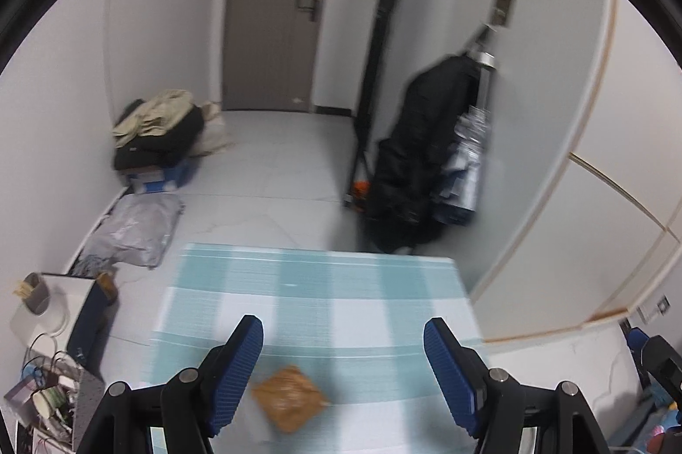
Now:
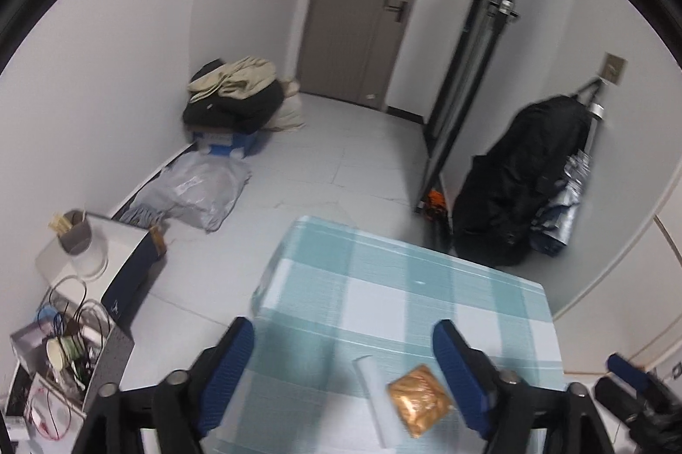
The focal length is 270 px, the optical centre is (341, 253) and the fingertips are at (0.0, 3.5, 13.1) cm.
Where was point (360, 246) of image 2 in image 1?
[235, 262]
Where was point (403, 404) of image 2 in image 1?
[268, 403]
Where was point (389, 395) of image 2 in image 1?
[254, 396]
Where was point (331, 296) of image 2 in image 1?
[207, 312]
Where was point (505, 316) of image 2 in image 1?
[396, 302]
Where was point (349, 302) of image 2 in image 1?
[221, 315]
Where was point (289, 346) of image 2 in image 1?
[172, 361]
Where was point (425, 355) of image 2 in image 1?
[295, 355]
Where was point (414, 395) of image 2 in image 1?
[281, 394]
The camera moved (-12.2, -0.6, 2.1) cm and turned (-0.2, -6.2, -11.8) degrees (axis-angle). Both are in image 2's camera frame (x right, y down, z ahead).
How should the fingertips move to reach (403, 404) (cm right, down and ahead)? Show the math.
Same point in image 1: (268, 403)
Lens distortion: too large to triangulate
Depth ≈ 19.8 cm
Right of the camera ≈ 5.2 cm
Down from the camera ≈ 12.7 cm
Offset = (right, down, depth) − fingertips = (5.2, 12.7, 19.8) − (0.0, 3.5, 13.1) = (5.2, 9.2, 6.7) cm
Would the fingertips close on that exact spot? no
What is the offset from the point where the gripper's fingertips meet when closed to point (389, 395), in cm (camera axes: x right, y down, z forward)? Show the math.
Same point in image 1: (254, 396)
Lens distortion: too large to triangulate
Depth ≈ 20.4 cm
Right of the camera ≈ 4.2 cm
Down from the camera ≈ 12.0 cm
Offset = (right, down, depth) − fingertips = (4.2, 12.0, 20.4) − (0.0, 3.5, 13.1) = (4.2, 8.5, 7.3) cm
Would the fingertips close on that exact spot? no
